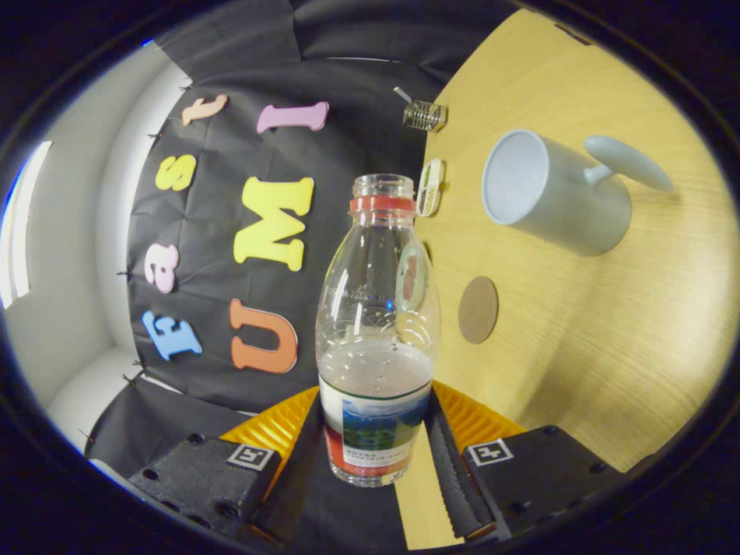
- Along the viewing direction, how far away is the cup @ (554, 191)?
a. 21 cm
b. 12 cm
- b
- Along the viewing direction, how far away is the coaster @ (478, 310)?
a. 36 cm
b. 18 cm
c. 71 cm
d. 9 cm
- a
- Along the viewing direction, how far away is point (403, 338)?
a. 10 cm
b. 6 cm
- a
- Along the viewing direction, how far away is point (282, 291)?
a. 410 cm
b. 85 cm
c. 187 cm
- b
